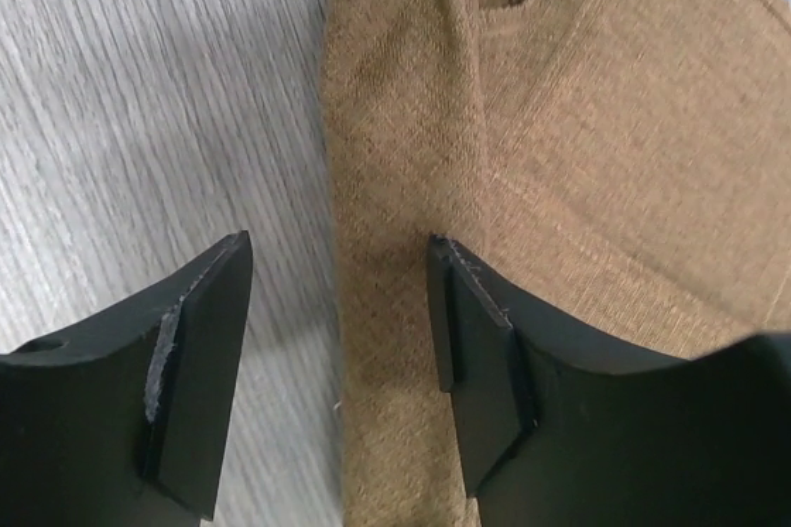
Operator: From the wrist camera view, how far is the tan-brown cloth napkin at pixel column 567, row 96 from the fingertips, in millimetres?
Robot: 115
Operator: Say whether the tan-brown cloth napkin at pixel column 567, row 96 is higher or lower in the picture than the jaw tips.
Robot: higher
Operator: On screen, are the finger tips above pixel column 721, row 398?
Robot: yes
